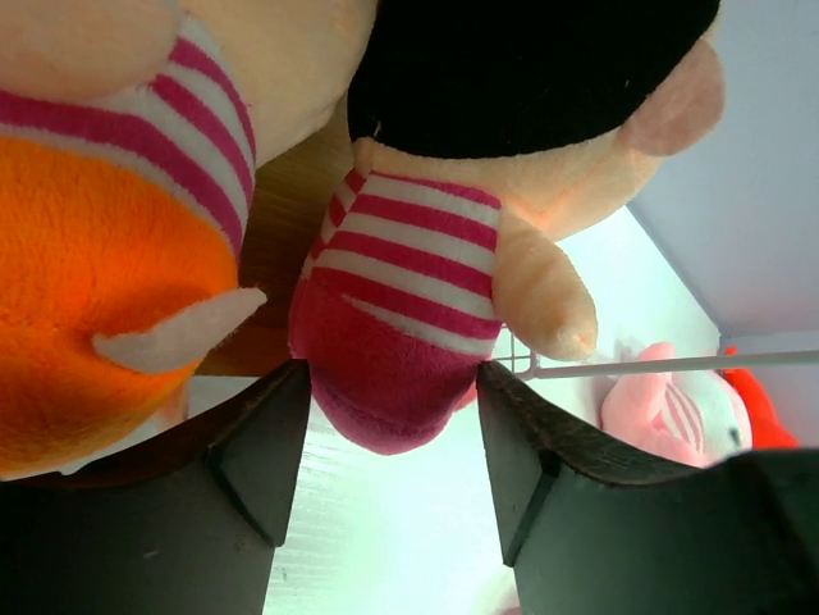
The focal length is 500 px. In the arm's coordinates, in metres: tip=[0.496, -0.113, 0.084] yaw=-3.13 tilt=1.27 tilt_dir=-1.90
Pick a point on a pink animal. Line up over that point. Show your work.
Pink animal: at (686, 417)
Spot straight below the gripper: (393, 369)
Offset right in the image ≈ 0.343 m
Offset up in the image ≈ -0.008 m
Image right, in the arm's axes = (cos(yaw), sin(yaw)) = (cos(-3.13), sin(-3.13)) = (-1.000, -0.012)
Image up, in the arm's axes = (-sin(yaw), cos(yaw)) = (0.012, -1.000)
Move = offset right * image right + offset up * image up = 0.343 * (-1.000, -0.012) + (-0.008) * (0.012, -1.000) = (-0.343, 0.004) m
Target = tip + move = (0.496, -0.113) + (-0.343, 0.004) = (0.153, -0.109) m
Length of the move = sqrt((-0.343)^2 + 0.004^2) = 0.343 m
Lined up already (within 0.02 m)? 0.343 >= 0.02, so no
